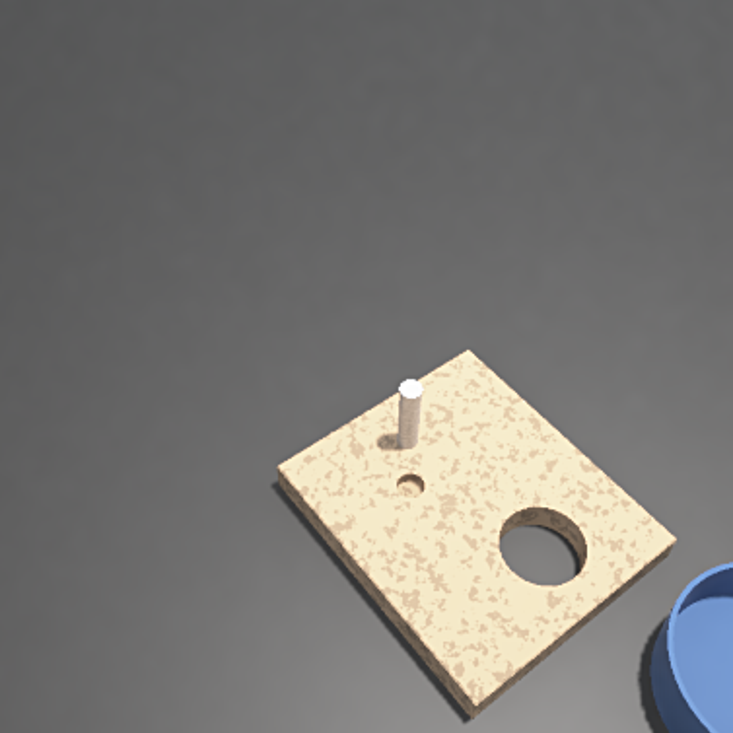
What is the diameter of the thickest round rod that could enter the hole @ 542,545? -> 0.026m
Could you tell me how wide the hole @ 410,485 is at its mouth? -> 0.009m
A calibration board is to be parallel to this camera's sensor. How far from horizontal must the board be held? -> 40 degrees
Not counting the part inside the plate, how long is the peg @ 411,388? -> 0.027m
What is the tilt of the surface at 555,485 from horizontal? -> 0 degrees
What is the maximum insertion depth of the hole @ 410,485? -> 0.005m
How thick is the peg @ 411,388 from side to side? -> 0.007m
